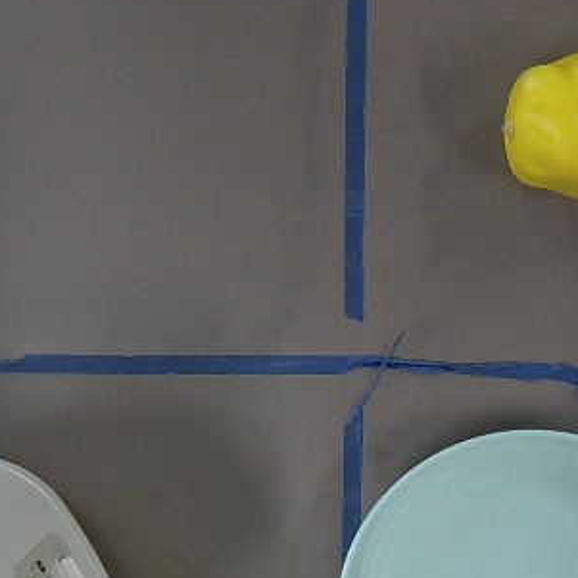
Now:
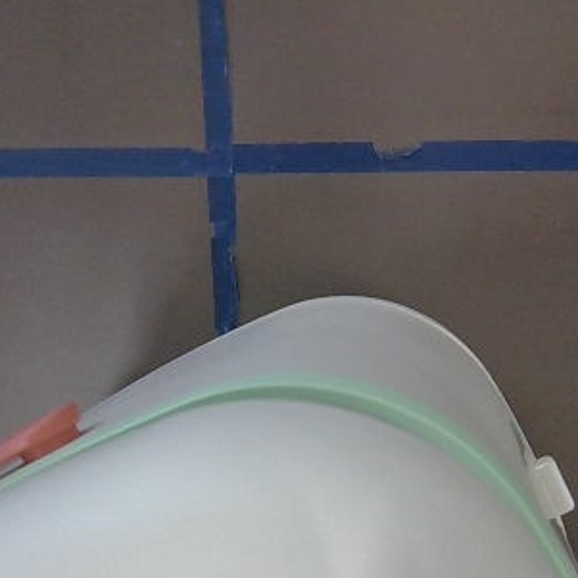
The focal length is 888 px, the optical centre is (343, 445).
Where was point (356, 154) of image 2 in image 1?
out of view
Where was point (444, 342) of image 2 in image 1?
[26, 484]
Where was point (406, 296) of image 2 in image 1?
[21, 453]
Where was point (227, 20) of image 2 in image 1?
out of view
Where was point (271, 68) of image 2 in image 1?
out of view
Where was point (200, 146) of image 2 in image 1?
out of view
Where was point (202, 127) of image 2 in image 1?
out of view
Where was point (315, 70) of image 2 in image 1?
out of view
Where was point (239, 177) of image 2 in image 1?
out of view
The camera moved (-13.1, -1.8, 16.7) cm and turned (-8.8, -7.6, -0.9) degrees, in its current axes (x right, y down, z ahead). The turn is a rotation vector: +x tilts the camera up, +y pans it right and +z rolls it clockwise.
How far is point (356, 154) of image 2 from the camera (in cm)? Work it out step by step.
In image 1: out of view, so can't triangulate
Depth ≈ 30.8 cm
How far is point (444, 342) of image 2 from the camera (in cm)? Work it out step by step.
In image 1: (26, 484)
Lens distortion: small
Corrected for the turn = (26, 484) rotated by (8.8, 7.6, 0.9) degrees = (153, 344)
Parallax in x = 153 − 444 = -291 px
Pixels from centre = 153 − 343 = -190 px
Depth = (focal length × move right − pixels from centre × move ahead) / parallax = (888 × (-13.1) − (-190) × 16.7) / (-291) = (-11632.8 − (-3173)) / (-291) = -8459.8 / (-291) = 29.1 cm
